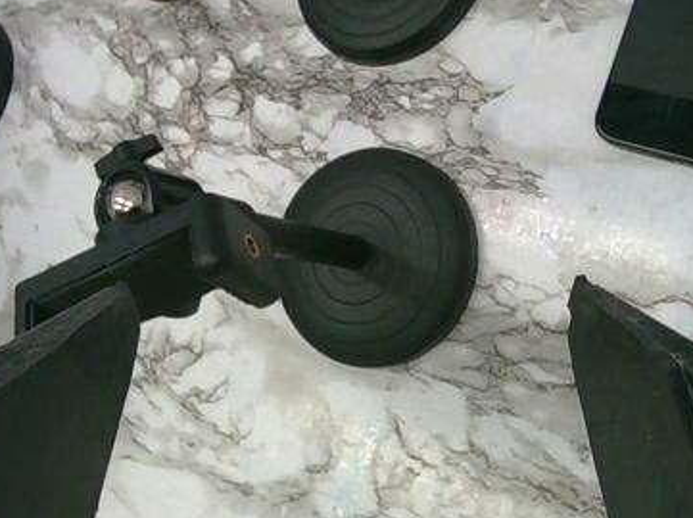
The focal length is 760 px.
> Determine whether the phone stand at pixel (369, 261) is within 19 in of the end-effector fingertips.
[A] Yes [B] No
A
